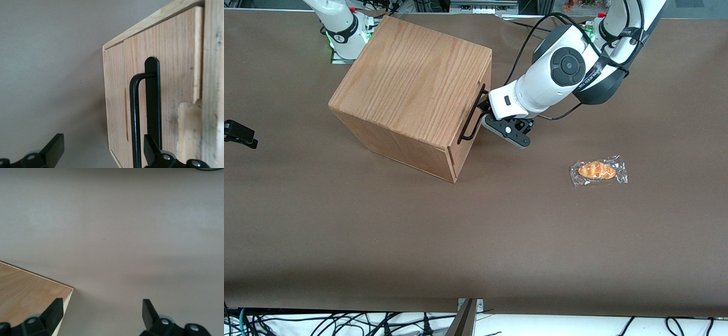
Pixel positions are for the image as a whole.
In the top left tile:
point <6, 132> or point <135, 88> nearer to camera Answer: point <135, 88>
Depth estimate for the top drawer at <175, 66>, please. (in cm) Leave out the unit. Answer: 13.4
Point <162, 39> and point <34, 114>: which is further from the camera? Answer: point <34, 114>
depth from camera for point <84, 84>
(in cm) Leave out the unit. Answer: 39.5
